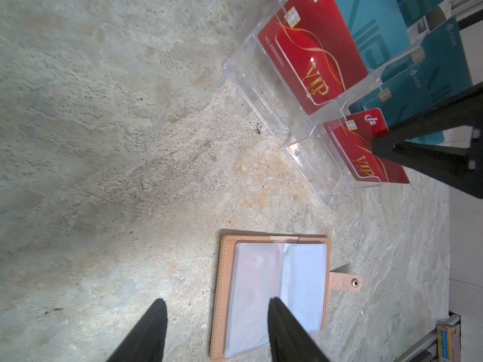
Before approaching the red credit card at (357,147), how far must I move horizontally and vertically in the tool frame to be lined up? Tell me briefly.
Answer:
Go 0.151 metres right and 0.032 metres up.
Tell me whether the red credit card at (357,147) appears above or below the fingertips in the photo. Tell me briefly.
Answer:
The red credit card at (357,147) appears above the fingertips in the photo.
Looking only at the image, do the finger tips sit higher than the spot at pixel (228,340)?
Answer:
Yes.
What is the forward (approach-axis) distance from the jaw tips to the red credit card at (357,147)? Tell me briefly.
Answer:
0.147 metres more.
